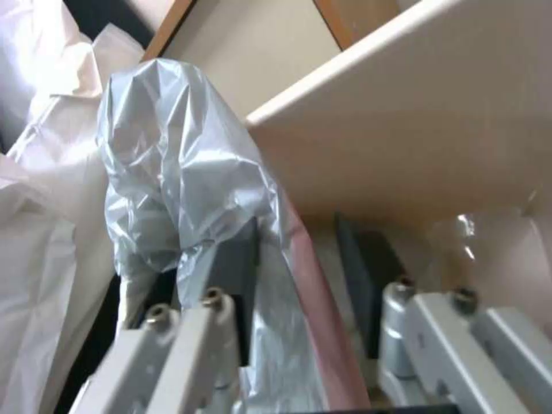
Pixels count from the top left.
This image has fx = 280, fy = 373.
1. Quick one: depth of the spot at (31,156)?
Estimated at 18.0in.
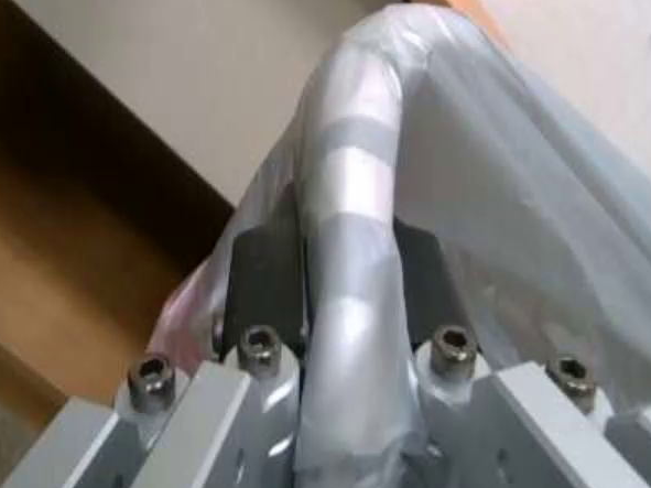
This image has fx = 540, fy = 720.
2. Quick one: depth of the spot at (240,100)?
Estimated at 12.6in.
